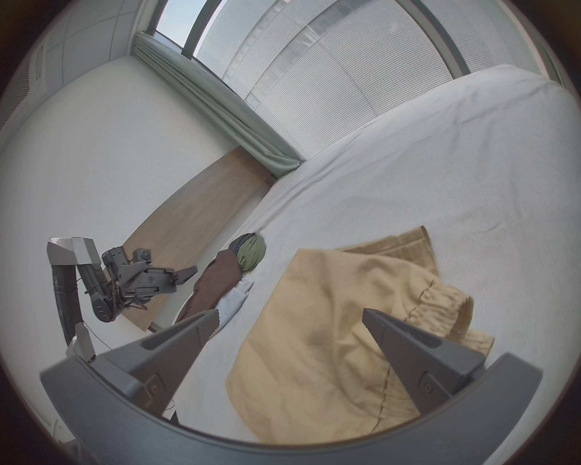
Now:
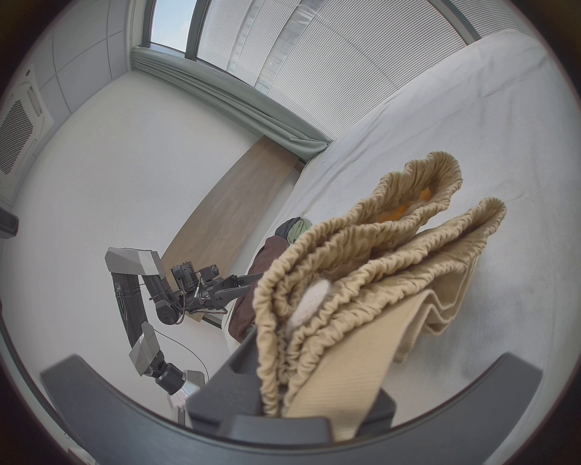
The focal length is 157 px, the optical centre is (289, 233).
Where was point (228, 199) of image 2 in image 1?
[190, 205]
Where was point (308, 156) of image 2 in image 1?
[280, 173]
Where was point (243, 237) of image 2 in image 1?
[200, 247]
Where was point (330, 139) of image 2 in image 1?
[304, 158]
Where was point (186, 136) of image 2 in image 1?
[162, 133]
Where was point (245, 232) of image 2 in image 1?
[203, 242]
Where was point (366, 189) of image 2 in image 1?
[320, 211]
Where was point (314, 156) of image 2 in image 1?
[286, 173]
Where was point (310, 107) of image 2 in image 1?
[289, 124]
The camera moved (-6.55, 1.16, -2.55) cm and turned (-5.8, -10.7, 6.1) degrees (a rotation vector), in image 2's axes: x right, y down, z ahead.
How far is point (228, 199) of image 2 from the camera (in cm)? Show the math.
In image 1: (190, 205)
Lens distortion: too large to triangulate
Estimated depth: about 101.6 cm
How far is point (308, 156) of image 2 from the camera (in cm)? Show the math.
In image 1: (280, 173)
Lens distortion: small
Without the rotation = (280, 173) rotated by (5.8, 10.7, -6.1) degrees = (302, 154)
Disparity in x = 302 - 308 = -6 px, too small to triangulate
Estimated depth: about 123.1 cm
